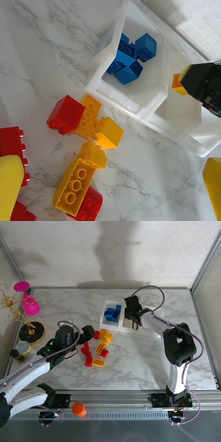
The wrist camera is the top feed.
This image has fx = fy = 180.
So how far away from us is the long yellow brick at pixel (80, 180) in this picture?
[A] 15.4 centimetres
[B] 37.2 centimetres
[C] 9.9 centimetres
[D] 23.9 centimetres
D

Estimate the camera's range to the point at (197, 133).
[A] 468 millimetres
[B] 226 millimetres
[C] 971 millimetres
A

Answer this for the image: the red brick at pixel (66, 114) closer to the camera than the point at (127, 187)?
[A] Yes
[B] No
A

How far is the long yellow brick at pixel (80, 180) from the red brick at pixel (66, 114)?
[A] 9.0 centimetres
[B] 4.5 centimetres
A

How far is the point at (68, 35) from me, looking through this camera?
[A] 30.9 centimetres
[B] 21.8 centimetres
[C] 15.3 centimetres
A

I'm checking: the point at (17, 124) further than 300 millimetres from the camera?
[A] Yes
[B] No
B

